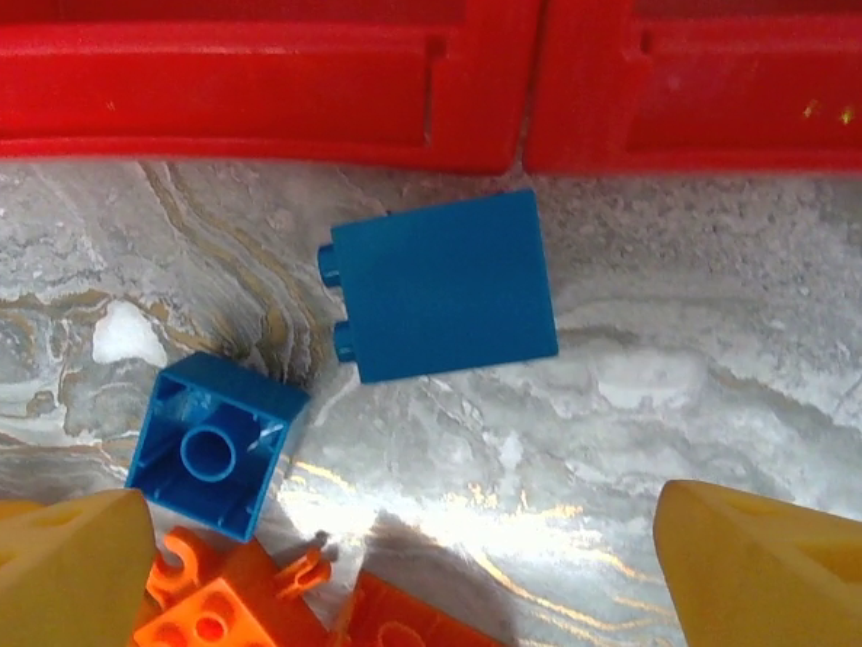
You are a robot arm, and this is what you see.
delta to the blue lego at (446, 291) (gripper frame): 0.8 cm right, then 2.8 cm up, then 2.7 cm forward
